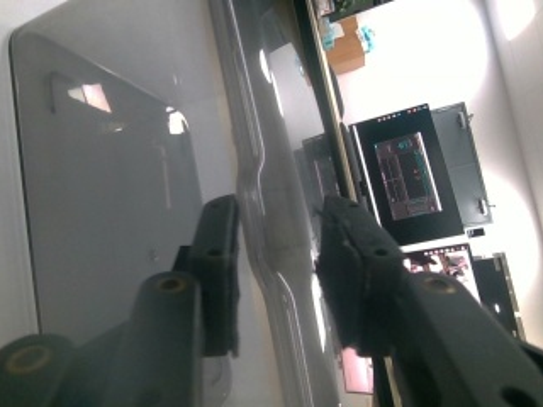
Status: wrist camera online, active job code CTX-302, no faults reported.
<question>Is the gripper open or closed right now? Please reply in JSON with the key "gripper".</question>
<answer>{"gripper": "open"}</answer>
<question>Say the depth of pixel (535, 119).</question>
<answer>About 359 cm from the camera.</answer>
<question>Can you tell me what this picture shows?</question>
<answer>Dark gripper fingers are in front of a shiny grey, see-through plastic surface, with screens and a bright pale wall in a room beyond, all seen at a tilt.</answer>
<question>How far does the point at (109, 195) lie from the point of view of this shot?</question>
<answer>Approximately 19 cm.</answer>
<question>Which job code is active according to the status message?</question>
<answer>CTX-302</answer>
<question>Give me the range from the camera to pixel (442, 58).</question>
<answer>Approximately 391 cm.</answer>
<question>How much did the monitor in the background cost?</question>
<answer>I can't tell its price from the photo.</answer>
<question>Compare the depth of pixel (406, 285) and pixel (511, 172); which is closer to the camera?</question>
<answer>The closer one is pixel (406, 285).</answer>
